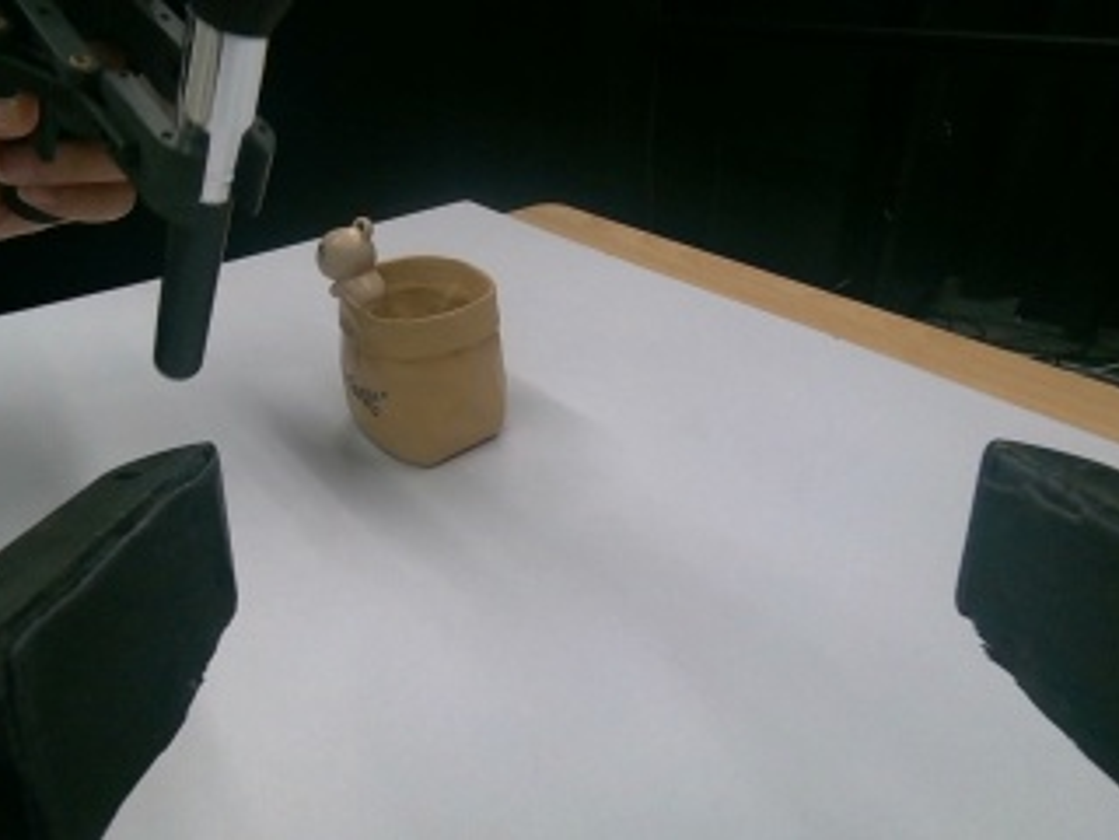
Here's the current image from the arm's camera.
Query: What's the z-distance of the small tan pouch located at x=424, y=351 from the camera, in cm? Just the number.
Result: 33.1
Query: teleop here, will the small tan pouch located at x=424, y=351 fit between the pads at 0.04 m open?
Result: nope
